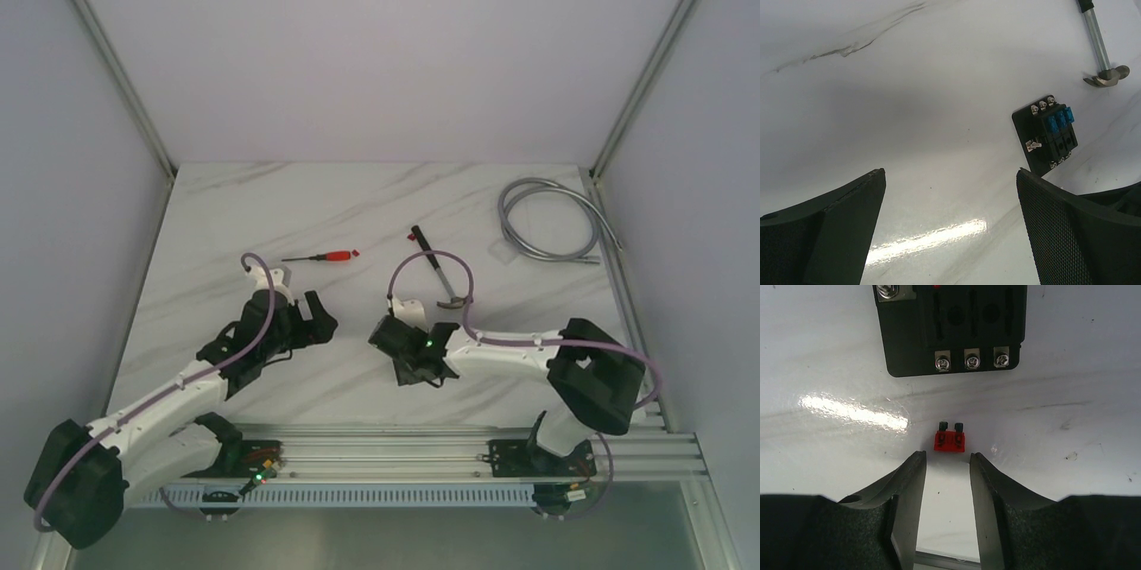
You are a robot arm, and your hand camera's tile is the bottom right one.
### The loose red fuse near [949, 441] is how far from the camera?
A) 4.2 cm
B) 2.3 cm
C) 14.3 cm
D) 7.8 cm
C)

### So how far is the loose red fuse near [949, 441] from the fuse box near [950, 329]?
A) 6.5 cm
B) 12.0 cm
A)

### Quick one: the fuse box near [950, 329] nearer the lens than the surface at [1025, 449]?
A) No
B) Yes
B)

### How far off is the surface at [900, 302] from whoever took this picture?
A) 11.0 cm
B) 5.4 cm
A)

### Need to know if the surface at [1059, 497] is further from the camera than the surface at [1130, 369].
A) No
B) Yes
B)

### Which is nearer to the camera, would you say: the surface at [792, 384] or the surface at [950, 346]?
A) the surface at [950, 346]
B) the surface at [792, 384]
A)

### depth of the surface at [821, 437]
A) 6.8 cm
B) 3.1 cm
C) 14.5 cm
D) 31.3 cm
C)

